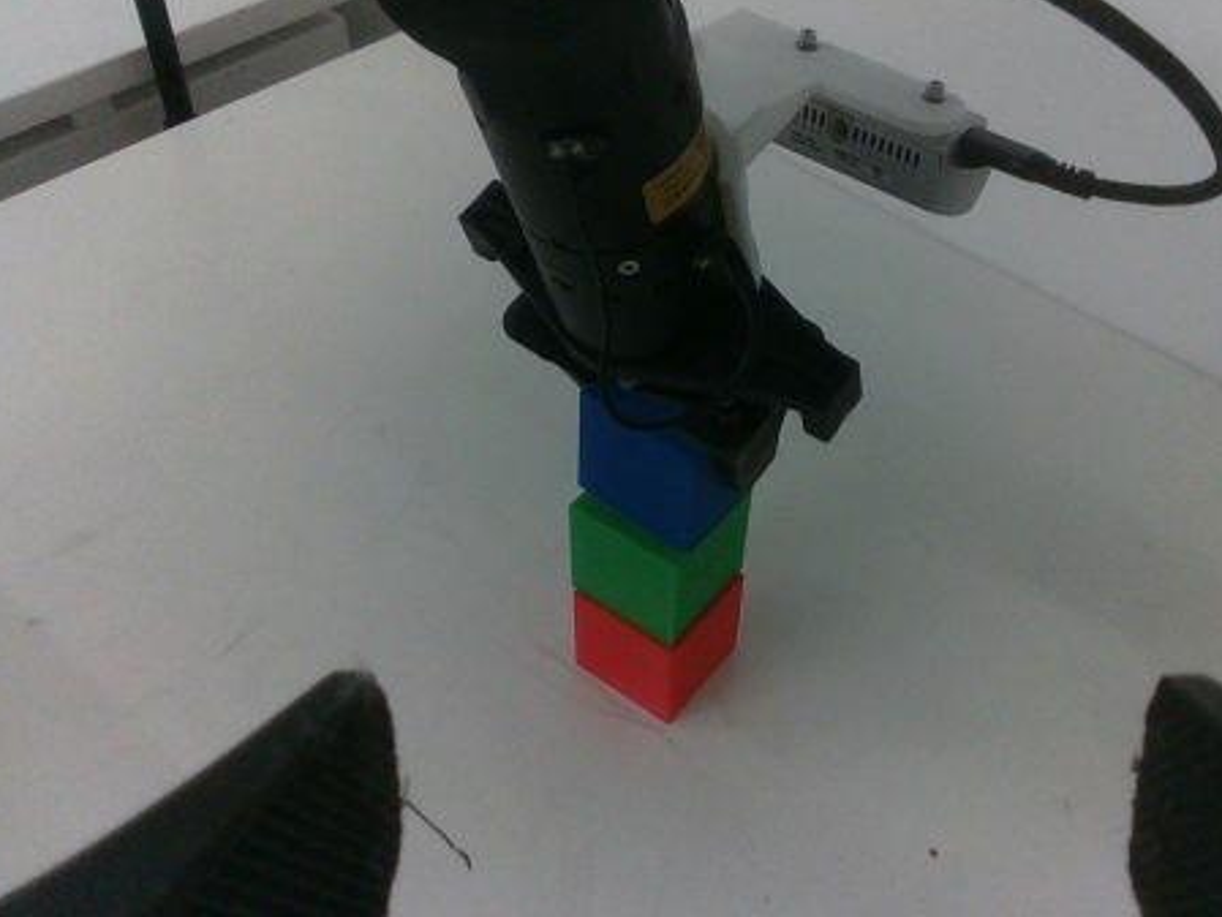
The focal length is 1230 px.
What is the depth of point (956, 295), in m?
0.724
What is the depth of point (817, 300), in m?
0.713
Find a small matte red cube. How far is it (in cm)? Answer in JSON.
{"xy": [657, 673], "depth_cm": 49.2}
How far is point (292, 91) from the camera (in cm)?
82.6
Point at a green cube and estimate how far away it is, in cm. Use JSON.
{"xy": [657, 580], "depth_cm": 45.5}
